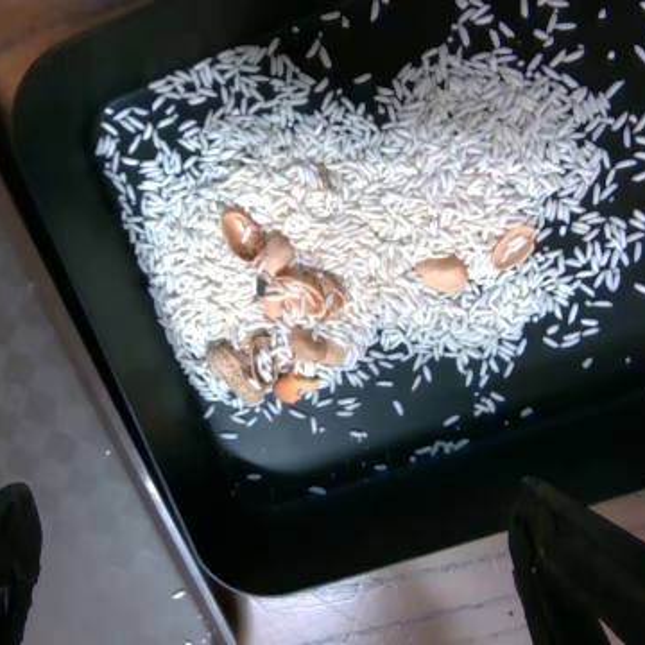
**Question:** How far forward is the black tray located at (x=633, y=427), measured from the fingertips along where the gripper points (cm)?
**Answer:** 10.2

**Question:** From the jaws, how far left or right is the black tray (cm)? Positive means left.
**Answer:** -13.3

